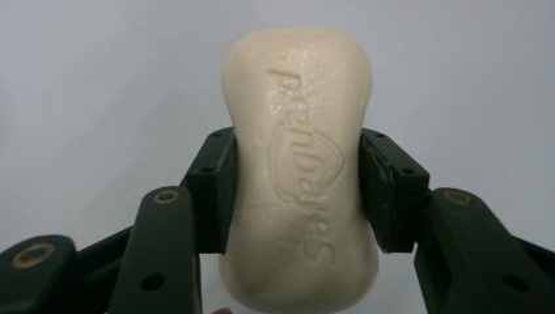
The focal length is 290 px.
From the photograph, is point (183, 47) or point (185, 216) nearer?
point (185, 216)

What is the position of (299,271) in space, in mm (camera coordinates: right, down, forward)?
(6, 30, 73)

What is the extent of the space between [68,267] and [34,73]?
0.502 feet

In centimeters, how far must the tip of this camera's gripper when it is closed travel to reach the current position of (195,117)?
7.2

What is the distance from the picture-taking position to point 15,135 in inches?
5.93

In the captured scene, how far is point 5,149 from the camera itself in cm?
14.9

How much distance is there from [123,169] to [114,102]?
0.124ft

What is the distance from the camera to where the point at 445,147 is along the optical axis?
0.527ft

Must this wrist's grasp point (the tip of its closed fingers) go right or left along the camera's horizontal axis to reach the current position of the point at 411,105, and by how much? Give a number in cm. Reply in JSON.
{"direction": "right", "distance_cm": 7.3}

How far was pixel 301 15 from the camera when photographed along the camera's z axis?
0.169 meters

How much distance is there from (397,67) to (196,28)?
0.120 m

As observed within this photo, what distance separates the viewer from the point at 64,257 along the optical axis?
0.055 m

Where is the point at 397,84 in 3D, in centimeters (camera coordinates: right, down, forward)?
(7.0, -4.3, 16.5)

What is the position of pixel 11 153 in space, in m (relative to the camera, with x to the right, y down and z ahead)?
(-0.141, -0.002, 0.149)

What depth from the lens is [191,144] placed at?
0.505 ft

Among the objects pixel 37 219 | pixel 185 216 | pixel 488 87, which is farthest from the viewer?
pixel 488 87

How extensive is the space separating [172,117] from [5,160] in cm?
8.8

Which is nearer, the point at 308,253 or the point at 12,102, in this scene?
the point at 308,253

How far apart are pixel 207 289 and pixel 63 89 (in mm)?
134

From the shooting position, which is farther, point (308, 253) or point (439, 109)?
point (439, 109)

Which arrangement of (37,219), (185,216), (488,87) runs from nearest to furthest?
(185,216) → (37,219) → (488,87)

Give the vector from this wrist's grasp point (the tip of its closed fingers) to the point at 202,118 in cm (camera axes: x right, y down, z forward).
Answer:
(-4.6, -1.7, 4.9)

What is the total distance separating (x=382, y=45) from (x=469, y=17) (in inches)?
2.34

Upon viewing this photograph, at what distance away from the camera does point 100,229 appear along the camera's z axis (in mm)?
145

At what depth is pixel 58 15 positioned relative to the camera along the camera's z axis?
0.162m

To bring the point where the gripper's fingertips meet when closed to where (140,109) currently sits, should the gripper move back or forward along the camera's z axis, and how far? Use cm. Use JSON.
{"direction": "forward", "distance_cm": 4.8}

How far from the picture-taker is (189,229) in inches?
2.44
